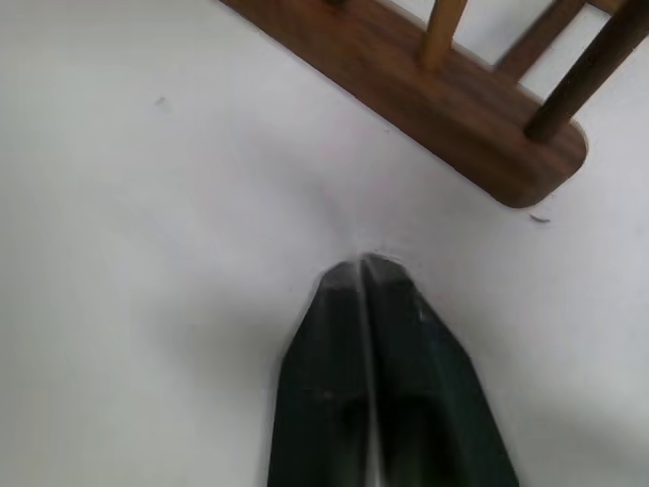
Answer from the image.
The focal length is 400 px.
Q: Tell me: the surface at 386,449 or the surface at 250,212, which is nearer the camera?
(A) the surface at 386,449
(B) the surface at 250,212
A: A
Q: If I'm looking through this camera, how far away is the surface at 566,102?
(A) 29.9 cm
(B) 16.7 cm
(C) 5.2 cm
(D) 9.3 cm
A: D
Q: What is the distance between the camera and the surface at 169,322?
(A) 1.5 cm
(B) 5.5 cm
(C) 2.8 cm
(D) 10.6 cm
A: D
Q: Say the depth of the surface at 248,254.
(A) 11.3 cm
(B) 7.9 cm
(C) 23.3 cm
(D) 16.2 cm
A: A
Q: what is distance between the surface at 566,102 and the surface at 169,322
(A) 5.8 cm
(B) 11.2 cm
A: B
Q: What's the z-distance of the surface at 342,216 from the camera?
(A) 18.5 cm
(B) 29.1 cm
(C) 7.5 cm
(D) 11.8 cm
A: D
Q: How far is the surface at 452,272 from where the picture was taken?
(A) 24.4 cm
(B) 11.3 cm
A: B
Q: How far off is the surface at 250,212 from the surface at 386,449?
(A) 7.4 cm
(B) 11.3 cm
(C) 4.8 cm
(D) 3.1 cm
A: A
